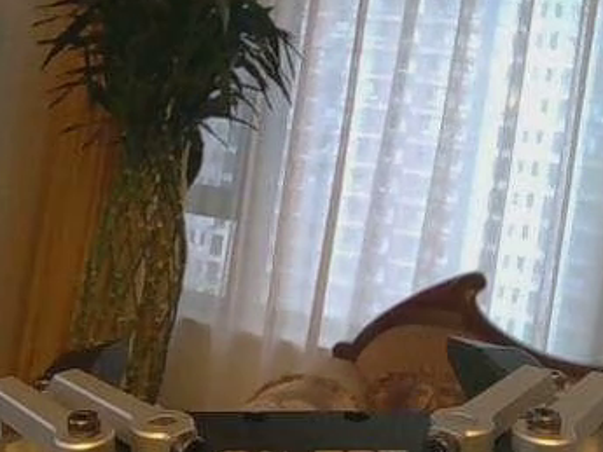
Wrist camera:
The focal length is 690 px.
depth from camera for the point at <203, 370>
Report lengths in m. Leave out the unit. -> 2.733
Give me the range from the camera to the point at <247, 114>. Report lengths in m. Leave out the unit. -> 2.624
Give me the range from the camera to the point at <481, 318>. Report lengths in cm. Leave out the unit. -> 190.7
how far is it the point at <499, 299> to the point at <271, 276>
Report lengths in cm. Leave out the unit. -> 82.5
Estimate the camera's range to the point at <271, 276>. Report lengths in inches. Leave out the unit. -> 104.5
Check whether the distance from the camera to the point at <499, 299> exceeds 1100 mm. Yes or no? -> Yes.
